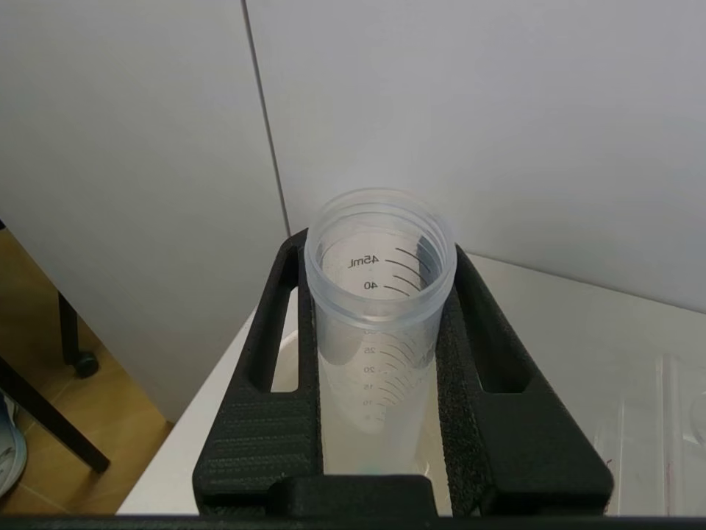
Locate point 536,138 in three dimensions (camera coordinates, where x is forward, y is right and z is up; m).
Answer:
(0.248, 0.094, 0.065)

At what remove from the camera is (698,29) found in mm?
191

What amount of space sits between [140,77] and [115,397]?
3.439 feet

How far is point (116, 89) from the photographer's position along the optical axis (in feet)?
1.116

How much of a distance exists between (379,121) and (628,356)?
7.61 inches

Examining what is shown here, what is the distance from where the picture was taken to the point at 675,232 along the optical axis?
257 millimetres

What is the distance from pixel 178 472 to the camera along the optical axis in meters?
0.249

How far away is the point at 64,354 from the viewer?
1.207 metres

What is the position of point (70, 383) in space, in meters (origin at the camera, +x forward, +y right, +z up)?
(1.188, -0.732, -0.308)

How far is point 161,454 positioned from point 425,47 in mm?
256

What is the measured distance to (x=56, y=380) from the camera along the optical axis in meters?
1.195

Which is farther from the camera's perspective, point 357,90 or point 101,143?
point 101,143

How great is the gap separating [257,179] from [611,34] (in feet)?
0.783

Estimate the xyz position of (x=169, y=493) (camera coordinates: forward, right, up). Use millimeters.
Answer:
(242, -96, -119)

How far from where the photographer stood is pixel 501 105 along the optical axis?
0.243 m

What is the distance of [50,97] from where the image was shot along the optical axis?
37.7 cm

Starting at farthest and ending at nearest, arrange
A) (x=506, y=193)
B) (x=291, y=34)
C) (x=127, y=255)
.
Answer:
(x=127, y=255), (x=506, y=193), (x=291, y=34)

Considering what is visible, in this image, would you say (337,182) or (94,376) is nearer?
(337,182)

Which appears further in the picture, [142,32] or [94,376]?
[94,376]

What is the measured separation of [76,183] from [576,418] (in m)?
0.481

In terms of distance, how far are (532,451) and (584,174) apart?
0.220 metres

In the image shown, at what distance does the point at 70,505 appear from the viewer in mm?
988

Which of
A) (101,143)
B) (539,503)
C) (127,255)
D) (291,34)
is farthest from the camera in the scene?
(127,255)
